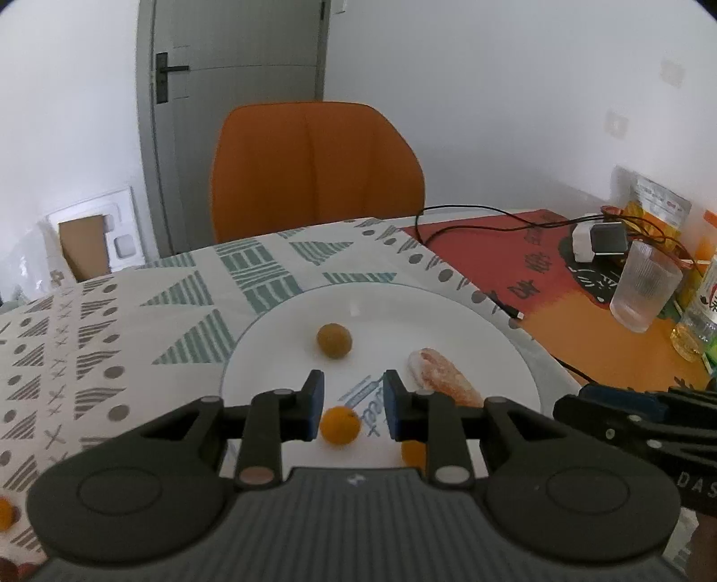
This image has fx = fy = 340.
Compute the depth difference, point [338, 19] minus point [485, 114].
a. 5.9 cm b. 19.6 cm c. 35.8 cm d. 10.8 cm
c.

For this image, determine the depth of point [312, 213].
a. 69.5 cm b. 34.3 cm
a.

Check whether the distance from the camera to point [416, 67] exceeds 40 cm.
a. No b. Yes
b.

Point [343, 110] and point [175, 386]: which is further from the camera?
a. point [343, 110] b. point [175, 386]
a.

